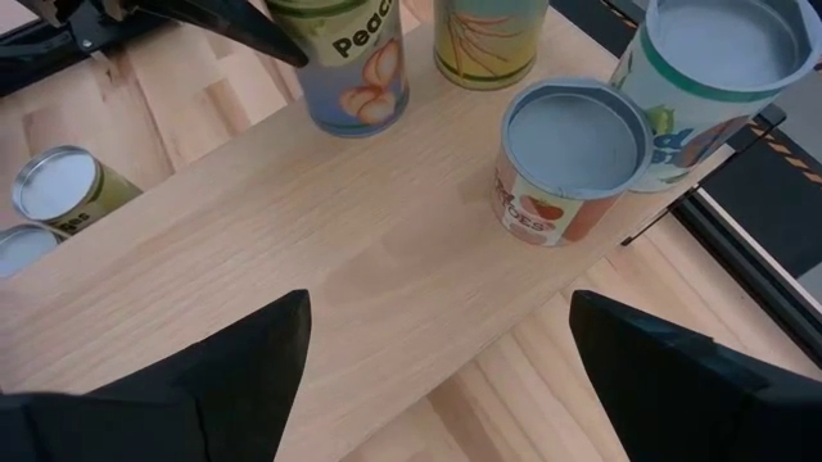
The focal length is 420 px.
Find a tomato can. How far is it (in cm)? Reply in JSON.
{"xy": [565, 159], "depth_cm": 19.1}
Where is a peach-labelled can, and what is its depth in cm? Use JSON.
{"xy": [353, 64], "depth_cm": 20.9}
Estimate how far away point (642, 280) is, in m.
0.359
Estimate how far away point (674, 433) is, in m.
0.072
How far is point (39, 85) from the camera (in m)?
0.498
